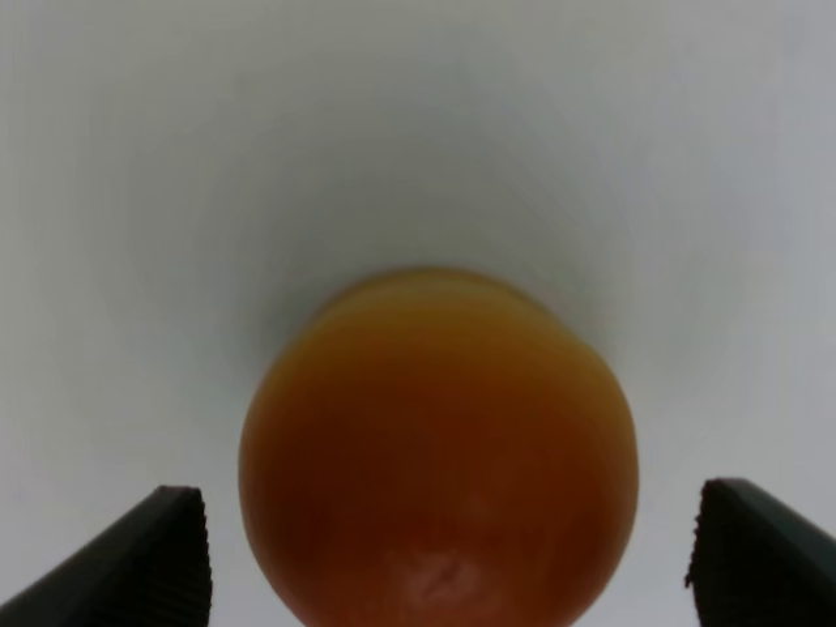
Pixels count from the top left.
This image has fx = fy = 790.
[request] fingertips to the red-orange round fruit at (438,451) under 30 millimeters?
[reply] Yes
